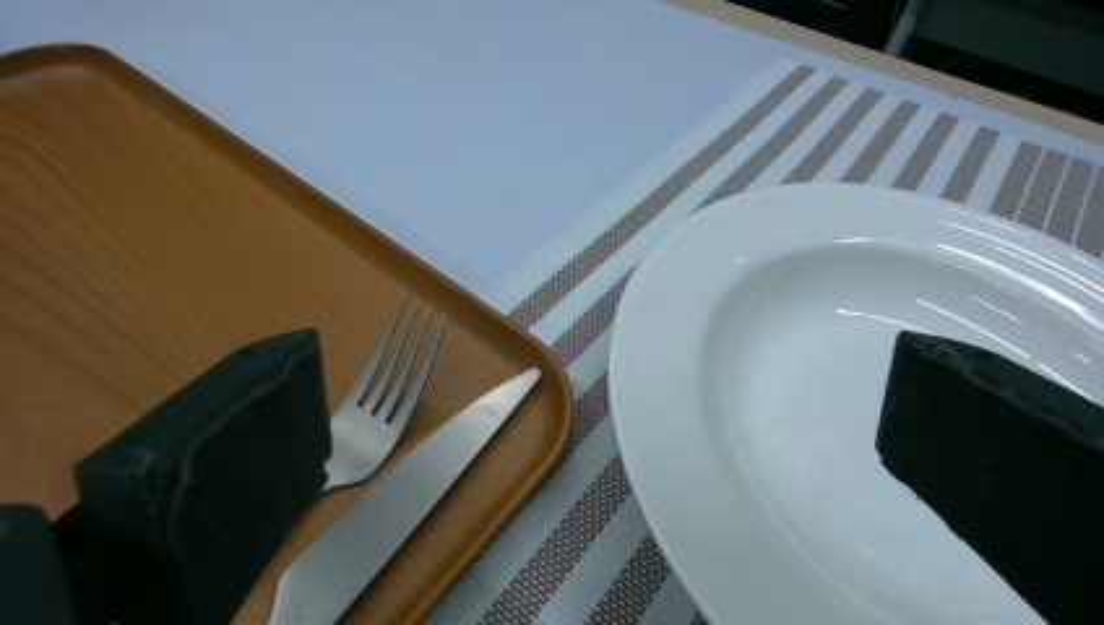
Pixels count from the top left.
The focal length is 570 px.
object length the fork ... 7.2 centimetres
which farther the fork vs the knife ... The fork
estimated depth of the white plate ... 21.4 centimetres
